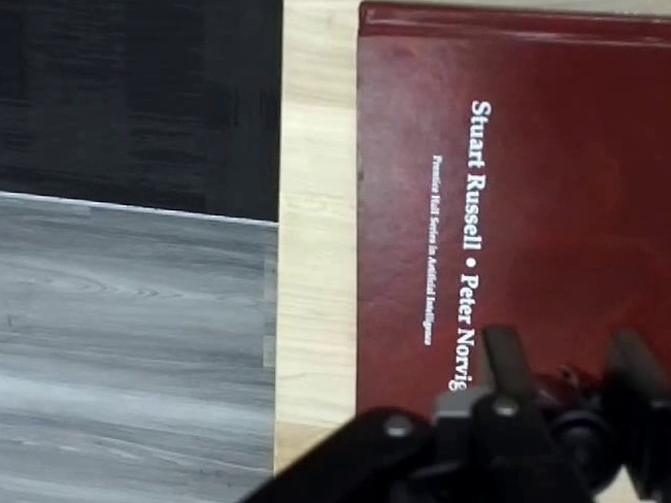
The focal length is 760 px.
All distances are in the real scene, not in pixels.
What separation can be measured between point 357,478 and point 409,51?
9.37 inches

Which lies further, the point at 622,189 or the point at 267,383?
the point at 267,383

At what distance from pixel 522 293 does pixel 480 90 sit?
0.089 m

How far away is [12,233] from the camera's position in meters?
1.402

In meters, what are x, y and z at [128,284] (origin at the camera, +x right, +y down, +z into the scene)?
(-0.359, 0.061, 1.385)

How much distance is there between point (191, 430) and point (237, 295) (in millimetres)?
293

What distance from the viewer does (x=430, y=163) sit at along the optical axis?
32.2cm

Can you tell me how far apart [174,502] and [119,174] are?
64.0 centimetres

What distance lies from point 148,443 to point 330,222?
3.963 feet

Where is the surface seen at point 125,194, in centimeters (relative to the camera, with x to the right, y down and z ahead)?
(-34.8, -9.4, 133.6)

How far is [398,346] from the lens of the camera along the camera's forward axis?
347 millimetres

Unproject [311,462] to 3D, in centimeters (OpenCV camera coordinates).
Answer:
(-0.3, 3.1, 11.0)

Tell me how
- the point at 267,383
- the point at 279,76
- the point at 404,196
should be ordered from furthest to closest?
1. the point at 267,383
2. the point at 279,76
3. the point at 404,196

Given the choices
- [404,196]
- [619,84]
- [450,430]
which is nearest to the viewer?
[450,430]

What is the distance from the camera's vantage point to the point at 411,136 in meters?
0.321

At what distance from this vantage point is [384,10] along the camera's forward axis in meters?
0.313

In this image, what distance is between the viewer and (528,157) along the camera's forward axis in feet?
1.027

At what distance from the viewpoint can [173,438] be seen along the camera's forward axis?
145.6cm

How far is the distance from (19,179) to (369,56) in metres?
1.187

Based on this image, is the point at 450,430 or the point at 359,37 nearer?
the point at 450,430

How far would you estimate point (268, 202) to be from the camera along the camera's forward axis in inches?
50.63

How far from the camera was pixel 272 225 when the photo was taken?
129.8 centimetres

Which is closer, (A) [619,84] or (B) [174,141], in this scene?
(A) [619,84]
